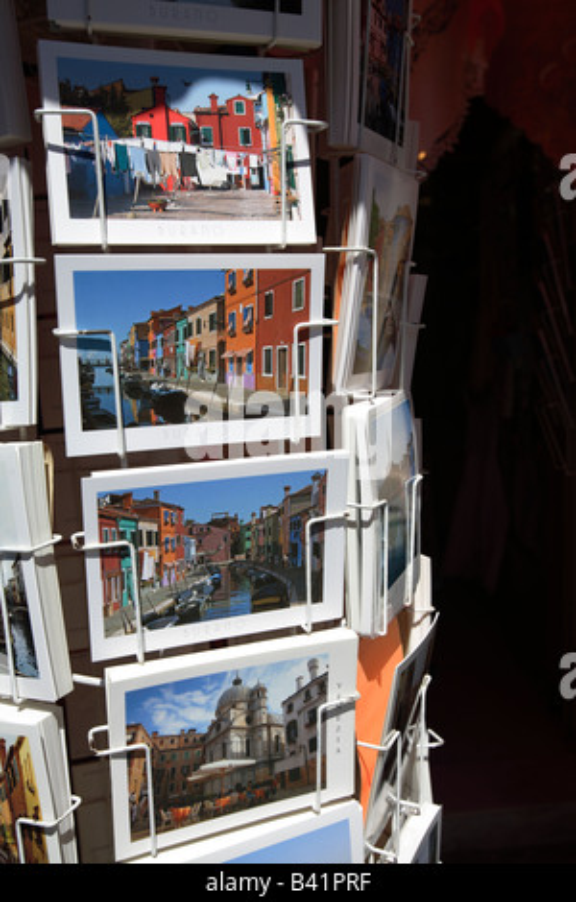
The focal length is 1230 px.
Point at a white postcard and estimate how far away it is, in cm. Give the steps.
Pixel: (189, 350)
Edge pixels: (60, 356), (321, 344)
Span in the image = √((321 - 60)² + (356 - 344)²) = 261 px
Actual span ≈ 15.5 cm
Depth = focal length × actual span / span in the image = 1230 × 15.5 / 261 = 73.0 cm
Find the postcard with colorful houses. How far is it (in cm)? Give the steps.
Pixel: (175, 148)
Edge pixels: (45, 125), (310, 169)
Span in the image = √((310 - 45)² + (169 - 125)²) = 269 px
Actual span ≈ 15.8 cm
Depth = focal length × actual span / span in the image = 1230 × 15.8 / 269 = 72.2 cm
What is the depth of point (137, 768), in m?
0.74
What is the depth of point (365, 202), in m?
0.77
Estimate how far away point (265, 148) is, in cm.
74.0
